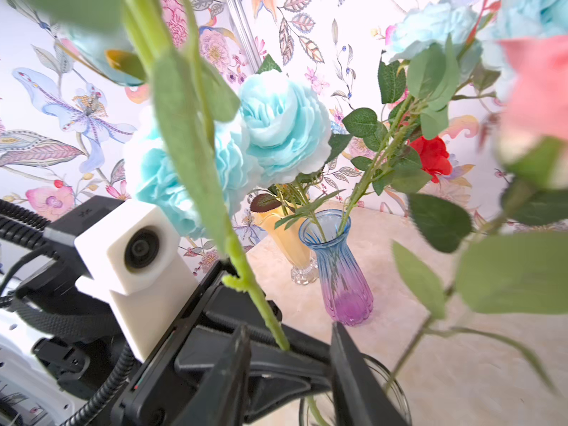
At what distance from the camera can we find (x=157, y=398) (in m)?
0.120

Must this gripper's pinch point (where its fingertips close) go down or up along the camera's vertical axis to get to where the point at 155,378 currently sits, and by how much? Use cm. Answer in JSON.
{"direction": "down", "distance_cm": 2.9}

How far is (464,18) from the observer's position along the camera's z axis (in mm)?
172

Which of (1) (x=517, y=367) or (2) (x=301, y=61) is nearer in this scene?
(1) (x=517, y=367)

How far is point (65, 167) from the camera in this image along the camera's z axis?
610mm

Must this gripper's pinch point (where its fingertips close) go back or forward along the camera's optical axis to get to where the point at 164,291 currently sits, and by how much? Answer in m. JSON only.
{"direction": "forward", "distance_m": 0.038}

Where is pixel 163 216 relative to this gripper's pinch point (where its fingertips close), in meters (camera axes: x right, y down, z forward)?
(-0.062, -0.046, 0.021)

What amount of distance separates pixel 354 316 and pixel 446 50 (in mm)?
451

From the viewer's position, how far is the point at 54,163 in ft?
1.955

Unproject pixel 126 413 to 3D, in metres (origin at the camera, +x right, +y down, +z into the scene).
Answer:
(-0.076, 0.089, 0.119)

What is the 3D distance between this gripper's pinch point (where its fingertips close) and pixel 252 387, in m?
0.068

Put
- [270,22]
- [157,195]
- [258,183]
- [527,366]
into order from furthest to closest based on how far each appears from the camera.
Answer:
1. [270,22]
2. [527,366]
3. [258,183]
4. [157,195]

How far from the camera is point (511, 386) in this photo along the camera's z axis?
0.346 meters

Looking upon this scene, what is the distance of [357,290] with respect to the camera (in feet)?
1.581

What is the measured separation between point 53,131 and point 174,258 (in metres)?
0.702

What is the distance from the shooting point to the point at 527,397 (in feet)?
1.092

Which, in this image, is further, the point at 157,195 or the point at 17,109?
the point at 17,109

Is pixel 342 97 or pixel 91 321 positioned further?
pixel 342 97

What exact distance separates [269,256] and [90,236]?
0.744 metres

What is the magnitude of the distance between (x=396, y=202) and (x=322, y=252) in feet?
1.297

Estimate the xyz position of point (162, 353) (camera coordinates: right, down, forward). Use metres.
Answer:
(-0.065, 0.070, 0.132)

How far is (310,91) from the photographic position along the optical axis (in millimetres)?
150

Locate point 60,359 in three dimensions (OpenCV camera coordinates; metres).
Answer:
(-0.149, 0.091, 0.165)

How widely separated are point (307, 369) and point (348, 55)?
0.665 metres

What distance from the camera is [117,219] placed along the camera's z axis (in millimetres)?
109

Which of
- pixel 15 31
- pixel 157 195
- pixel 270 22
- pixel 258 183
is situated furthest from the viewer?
pixel 270 22

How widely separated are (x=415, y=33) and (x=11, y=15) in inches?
31.60
